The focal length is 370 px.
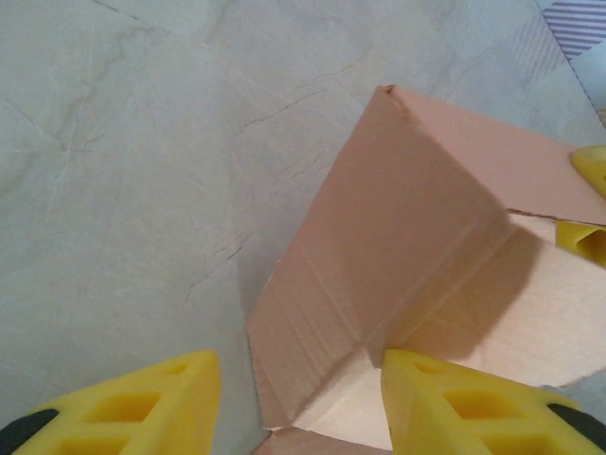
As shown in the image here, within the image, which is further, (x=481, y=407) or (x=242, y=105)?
(x=242, y=105)

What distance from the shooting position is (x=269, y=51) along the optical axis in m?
0.197

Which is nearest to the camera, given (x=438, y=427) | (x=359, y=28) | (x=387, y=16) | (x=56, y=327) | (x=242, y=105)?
(x=438, y=427)

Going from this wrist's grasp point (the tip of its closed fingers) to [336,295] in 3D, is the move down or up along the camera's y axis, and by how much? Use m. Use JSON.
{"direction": "up", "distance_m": 0.018}

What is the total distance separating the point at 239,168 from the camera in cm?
16.5

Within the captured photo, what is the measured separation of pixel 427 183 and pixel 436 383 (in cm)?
3.9

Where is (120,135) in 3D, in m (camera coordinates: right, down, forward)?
(-0.067, -0.035, 0.140)

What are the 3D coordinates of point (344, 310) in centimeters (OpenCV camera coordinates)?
(1.2, 2.1, 9.6)

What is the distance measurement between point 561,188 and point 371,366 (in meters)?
0.067

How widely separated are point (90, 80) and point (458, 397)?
0.515 ft

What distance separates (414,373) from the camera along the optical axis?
0.244ft

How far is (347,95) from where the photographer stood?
0.222 m

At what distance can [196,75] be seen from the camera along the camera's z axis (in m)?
0.167

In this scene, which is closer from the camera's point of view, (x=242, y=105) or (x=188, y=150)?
(x=188, y=150)

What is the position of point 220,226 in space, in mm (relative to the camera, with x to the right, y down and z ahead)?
(-31, -1, 151)

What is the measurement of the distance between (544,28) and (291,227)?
0.542 meters

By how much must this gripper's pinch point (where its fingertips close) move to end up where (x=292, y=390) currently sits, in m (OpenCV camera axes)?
(-0.003, 0.015, 0.022)

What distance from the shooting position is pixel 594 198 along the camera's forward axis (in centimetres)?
10.5

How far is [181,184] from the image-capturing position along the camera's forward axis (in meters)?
0.148

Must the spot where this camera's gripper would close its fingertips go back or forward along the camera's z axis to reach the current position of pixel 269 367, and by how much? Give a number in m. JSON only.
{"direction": "forward", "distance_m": 0.034}

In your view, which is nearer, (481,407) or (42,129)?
(481,407)

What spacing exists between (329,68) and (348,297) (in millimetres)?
169

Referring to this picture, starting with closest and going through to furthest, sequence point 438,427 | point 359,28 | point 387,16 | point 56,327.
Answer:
point 438,427 < point 56,327 < point 359,28 < point 387,16

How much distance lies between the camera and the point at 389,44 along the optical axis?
26.6cm

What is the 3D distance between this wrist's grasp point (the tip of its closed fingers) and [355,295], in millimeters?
23

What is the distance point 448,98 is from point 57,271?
11.24 inches

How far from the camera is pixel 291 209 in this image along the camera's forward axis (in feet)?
0.569
